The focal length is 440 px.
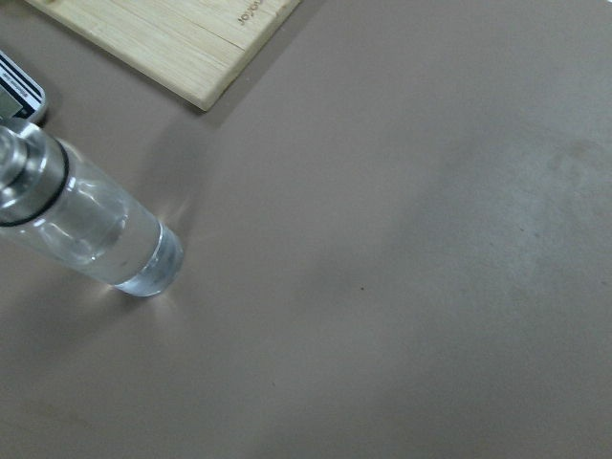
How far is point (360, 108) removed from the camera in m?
0.388

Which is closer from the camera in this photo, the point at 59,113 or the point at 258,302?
the point at 258,302

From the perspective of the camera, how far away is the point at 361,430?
0.308m

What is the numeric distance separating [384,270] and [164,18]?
316 millimetres

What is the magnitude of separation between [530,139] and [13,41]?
513 millimetres

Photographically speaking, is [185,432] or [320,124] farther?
[320,124]

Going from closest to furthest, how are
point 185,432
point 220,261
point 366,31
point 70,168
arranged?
1. point 70,168
2. point 185,432
3. point 220,261
4. point 366,31

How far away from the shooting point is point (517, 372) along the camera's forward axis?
0.308 m

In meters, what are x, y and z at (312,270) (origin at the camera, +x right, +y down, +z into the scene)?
(0.004, 0.033, 0.347)

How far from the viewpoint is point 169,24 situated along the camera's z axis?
1.381 ft

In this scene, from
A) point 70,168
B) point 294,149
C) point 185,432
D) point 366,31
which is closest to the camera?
point 70,168

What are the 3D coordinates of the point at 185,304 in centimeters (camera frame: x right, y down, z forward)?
(-9.7, 6.1, 35.0)

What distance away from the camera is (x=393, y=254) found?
1.129 ft

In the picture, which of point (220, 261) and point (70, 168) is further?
point (220, 261)

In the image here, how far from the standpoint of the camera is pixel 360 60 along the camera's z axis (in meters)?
0.404

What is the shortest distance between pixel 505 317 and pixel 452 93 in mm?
193

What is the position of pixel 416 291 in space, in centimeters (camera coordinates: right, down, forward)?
(8.2, 4.8, 33.4)

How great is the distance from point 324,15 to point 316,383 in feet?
1.096

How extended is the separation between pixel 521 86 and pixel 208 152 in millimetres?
276

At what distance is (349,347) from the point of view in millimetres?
326

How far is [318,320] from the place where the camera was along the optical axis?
33.5 centimetres

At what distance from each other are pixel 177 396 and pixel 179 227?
134mm

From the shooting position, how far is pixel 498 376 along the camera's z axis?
309 mm
